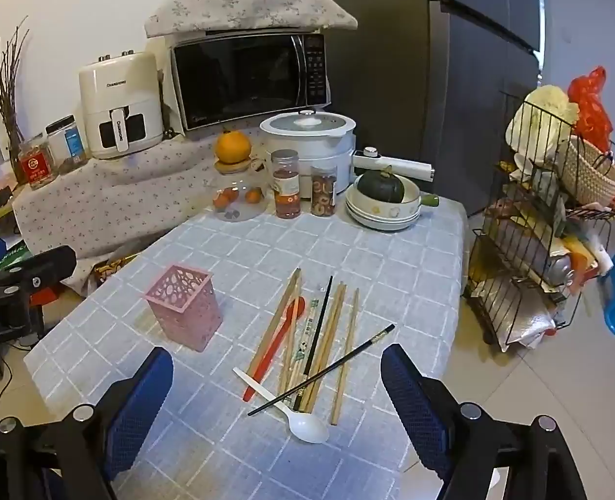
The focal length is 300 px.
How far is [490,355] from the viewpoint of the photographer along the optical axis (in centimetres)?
66.0

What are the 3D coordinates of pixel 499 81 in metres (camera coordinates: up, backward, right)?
(0.606, -0.782, 0.698)

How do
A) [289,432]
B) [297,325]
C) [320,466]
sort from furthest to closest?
[297,325], [289,432], [320,466]

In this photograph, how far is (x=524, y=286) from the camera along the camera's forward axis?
0.555 metres

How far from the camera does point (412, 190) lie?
24.90 inches

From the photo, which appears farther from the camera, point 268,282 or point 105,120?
point 105,120

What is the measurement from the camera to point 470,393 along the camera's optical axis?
58.3 cm

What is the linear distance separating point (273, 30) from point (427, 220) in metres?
0.644

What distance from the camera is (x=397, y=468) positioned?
26.8cm

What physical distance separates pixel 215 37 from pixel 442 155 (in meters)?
0.713

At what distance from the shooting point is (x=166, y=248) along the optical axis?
0.597m

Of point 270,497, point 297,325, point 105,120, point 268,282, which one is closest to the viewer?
point 270,497

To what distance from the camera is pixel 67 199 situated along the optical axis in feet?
2.079

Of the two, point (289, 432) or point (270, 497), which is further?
point (289, 432)

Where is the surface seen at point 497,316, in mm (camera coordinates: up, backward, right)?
(-156, -640, 490)

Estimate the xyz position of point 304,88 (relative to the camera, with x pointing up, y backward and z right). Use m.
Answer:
(0.486, -0.809, 0.002)

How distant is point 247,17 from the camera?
594 millimetres

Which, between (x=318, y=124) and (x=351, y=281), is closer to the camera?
(x=351, y=281)

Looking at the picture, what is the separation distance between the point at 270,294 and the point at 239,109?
54.8cm

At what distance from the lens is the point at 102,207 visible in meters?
0.705

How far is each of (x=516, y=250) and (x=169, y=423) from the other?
73.6 cm

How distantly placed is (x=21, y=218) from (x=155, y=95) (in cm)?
52.8

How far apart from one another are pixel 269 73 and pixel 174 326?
704 millimetres
